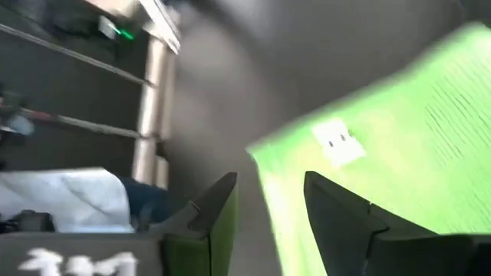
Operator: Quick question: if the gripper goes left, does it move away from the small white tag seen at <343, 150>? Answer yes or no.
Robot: yes
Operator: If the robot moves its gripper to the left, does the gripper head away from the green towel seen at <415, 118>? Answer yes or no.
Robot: yes
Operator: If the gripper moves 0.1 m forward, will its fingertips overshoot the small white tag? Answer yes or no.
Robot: yes
